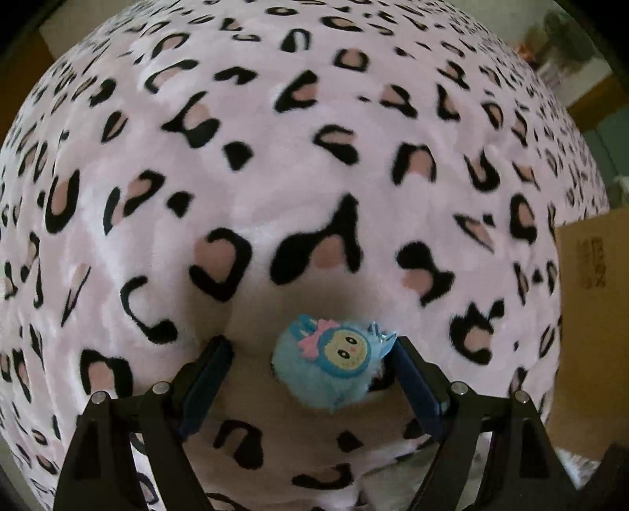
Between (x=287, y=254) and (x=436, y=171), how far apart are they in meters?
0.098

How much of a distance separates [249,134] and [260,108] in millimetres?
19

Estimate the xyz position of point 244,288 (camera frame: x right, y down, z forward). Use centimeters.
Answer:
(-2.8, 0.7, 10.0)

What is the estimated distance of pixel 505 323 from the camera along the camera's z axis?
113 mm

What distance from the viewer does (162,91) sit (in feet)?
0.319

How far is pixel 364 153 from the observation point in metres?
0.112

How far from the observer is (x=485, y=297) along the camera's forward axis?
0.369 feet

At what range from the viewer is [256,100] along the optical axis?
106 millimetres

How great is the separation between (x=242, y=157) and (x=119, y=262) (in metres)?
0.080

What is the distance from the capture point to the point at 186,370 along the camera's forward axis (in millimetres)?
77

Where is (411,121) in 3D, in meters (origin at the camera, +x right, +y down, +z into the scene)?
(0.062, -0.092, 0.118)

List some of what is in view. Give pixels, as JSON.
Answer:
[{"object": "blue plush toy", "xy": [334, 364]}]

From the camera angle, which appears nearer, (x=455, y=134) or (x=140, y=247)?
(x=140, y=247)

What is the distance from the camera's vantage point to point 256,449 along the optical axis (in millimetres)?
94

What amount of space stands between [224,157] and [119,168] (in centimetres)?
6.3

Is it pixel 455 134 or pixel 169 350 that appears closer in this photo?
pixel 169 350

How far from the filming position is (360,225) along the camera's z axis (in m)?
0.109
